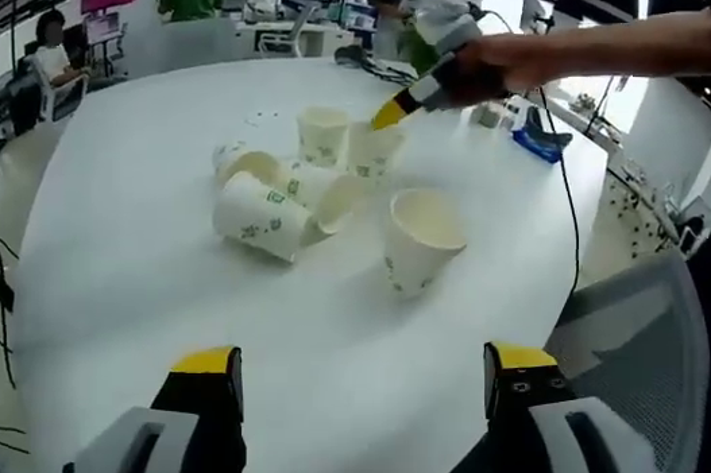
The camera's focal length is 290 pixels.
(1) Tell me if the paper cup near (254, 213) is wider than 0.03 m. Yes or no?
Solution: Yes.
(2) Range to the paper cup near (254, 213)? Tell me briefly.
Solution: The estimated depth of the paper cup near (254, 213) from the camera is 25 cm.
